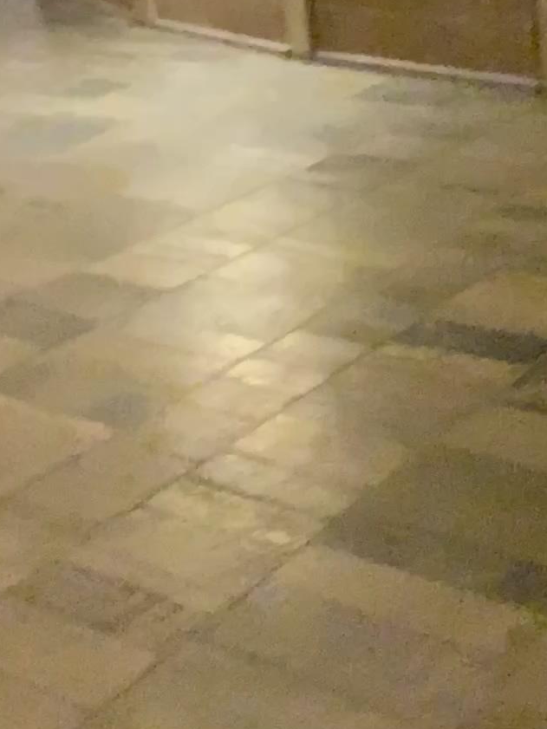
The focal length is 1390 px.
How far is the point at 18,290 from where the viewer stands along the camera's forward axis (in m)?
4.55

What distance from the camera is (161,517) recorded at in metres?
3.13

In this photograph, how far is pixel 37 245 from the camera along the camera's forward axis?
4938 mm

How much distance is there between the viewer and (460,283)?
4182mm

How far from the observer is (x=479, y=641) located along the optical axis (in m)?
2.59

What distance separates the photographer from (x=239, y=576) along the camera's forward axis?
289 cm

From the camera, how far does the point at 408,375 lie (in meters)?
3.65

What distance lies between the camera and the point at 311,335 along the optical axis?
3951mm

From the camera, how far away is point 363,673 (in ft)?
8.38
